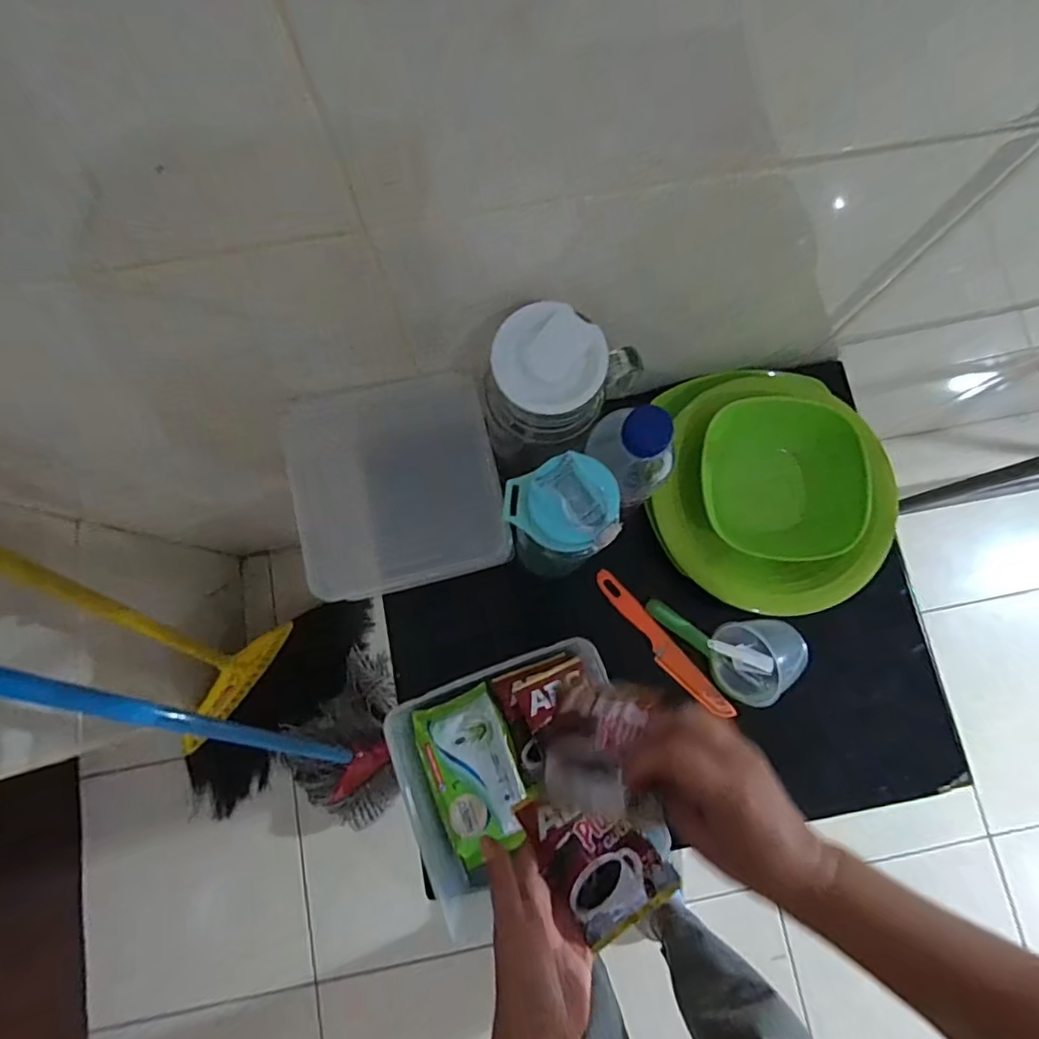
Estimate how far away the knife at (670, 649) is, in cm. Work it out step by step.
Opposite edges: (596, 574), (726, 718)
Actual size across the line of sight ~ 18.8 cm
Apparent size = sqrt((726 - 596)**2 + (718 - 574)**2) = 194 px
Focal length ~ 560 px
Depth = focal length * actual size / apparent size = 560 * 18.8 / 194 = 54.3 cm
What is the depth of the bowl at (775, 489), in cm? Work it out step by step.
Opposite edges: (699, 477), (870, 477)
Actual size across the line of sight ~ 16.3 cm
Apparent size = 870 - 699 = 171 px
Depth = focal length * actual size / apparent size = 560 * 16.3 / 171 = 53.4 cm
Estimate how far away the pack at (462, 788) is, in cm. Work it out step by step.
Opposite edges: (454, 696), (512, 850)
Actual size across the line of sight ~ 14.6 cm
Apparent size = sqrt((512 - 454)**2 + (850 - 696)**2) = 165 px
Depth = focal length * actual size / apparent size = 560 * 14.6 / 165 = 49.6 cm
